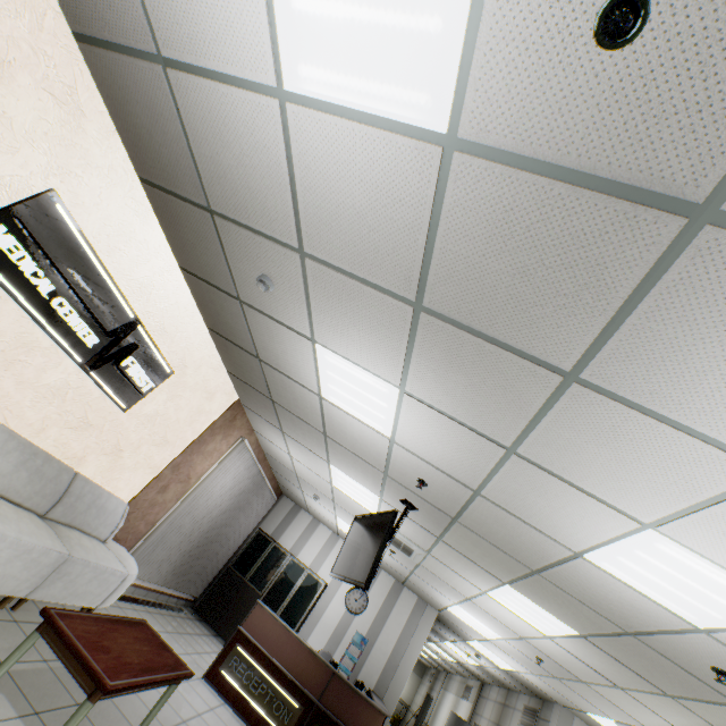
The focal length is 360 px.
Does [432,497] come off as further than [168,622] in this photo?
No

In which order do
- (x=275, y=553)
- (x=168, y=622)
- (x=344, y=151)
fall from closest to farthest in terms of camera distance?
(x=344, y=151), (x=168, y=622), (x=275, y=553)

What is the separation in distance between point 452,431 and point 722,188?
2.33 metres

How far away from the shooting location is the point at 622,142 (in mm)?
1296

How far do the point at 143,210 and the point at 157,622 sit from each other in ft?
21.4

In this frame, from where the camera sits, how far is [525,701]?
30.6 ft

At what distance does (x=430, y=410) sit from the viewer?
315cm

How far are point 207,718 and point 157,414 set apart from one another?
3825 millimetres

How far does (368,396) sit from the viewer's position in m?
3.64

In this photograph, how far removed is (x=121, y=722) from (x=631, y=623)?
4877mm

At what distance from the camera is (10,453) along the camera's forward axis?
3.38m

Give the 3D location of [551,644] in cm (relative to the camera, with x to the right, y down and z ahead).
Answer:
(287, 428, 551)

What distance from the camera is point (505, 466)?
307 centimetres

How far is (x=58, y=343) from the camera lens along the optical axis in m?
3.45

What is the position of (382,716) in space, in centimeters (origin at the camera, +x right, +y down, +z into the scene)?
(31, 559, 575)

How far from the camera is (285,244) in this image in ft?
9.21

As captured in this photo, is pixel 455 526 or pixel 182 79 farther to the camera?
pixel 455 526

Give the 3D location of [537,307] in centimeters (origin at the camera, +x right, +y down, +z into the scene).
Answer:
(92, -29, 192)

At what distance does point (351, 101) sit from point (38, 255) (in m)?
2.93

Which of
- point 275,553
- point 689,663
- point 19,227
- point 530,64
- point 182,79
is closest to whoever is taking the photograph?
point 530,64

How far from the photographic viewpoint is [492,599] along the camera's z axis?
5699 millimetres

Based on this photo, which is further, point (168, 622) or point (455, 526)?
point (168, 622)

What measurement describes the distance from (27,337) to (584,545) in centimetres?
527
